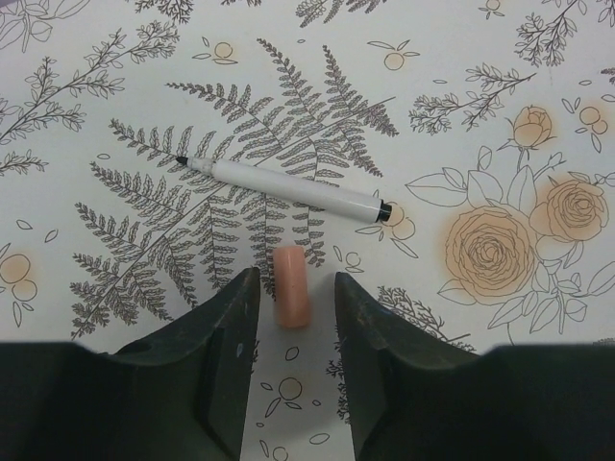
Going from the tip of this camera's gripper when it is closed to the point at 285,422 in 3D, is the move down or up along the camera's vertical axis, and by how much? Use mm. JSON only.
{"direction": "down", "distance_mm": 57}

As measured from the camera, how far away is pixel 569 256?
0.510 ft

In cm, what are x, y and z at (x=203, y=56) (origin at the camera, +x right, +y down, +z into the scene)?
(-4.1, -7.6, 16.0)

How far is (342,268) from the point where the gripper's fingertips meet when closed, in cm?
2.0

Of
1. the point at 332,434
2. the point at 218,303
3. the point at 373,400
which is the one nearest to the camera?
the point at 373,400

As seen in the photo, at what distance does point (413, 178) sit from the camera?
0.157 metres

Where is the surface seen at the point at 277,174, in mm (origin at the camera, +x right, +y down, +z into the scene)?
(-9, -24, 150)

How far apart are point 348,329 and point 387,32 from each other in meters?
0.129

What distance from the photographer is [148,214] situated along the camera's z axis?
15.5cm

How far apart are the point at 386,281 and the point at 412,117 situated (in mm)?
70

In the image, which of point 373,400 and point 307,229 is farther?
point 307,229

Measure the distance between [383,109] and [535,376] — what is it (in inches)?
5.68

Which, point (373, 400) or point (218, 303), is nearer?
point (373, 400)

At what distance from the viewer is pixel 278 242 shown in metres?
0.154

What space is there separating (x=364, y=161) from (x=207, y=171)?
65 millimetres

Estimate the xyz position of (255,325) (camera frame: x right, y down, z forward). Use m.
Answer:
(-0.016, 0.033, 0.138)

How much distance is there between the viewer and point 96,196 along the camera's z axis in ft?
0.508

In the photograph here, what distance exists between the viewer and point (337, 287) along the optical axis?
0.138 m

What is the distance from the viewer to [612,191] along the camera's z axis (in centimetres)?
15.8

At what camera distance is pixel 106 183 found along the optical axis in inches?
6.12

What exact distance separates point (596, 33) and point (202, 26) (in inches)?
6.77

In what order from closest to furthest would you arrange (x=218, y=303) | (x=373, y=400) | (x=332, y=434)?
(x=373, y=400) < (x=218, y=303) < (x=332, y=434)

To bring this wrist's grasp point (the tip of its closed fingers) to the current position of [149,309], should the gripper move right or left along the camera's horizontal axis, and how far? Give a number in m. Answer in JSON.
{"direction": "left", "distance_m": 0.059}

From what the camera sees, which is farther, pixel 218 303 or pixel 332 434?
pixel 332 434

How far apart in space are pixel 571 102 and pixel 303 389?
16.7 centimetres

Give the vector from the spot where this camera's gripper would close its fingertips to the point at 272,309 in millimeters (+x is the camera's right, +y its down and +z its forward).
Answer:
(-10, 13, 3)

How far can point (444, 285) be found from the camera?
0.154 m
